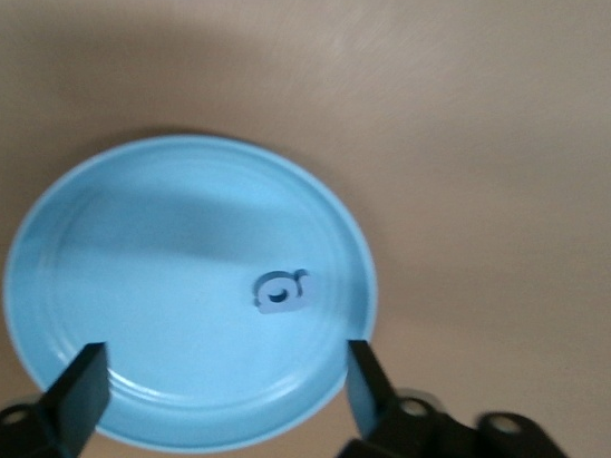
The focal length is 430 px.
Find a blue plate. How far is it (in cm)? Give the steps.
Pixel: (44, 246)
Edge pixels: (3, 294), (376, 294)
Apparent size = 376 − 3 = 373 px
Actual size ≈ 19.7 cm
Depth = focal length × actual size / apparent size = 430 × 19.7 / 373 = 22.7 cm
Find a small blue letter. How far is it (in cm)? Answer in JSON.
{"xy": [281, 293], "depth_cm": 25.5}
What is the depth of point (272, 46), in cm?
21.7
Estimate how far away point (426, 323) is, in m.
0.274
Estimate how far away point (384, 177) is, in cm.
24.2
